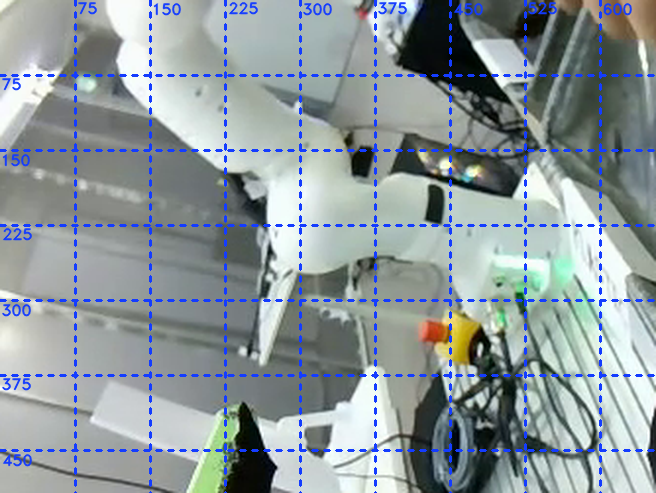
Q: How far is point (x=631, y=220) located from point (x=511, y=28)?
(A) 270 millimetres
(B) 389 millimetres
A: B
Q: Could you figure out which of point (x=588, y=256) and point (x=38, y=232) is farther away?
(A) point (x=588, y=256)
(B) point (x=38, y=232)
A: B
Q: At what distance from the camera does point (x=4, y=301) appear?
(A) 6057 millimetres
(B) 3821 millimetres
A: B
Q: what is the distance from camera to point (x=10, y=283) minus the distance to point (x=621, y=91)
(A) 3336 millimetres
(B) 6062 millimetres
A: A
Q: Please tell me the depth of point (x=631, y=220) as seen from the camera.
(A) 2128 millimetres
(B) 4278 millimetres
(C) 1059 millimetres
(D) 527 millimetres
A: D
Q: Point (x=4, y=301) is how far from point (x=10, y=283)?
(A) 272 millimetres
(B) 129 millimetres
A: B
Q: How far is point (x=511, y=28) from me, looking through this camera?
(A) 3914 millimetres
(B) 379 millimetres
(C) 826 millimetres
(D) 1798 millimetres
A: C
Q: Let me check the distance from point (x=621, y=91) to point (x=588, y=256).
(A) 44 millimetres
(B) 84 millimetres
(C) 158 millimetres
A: C
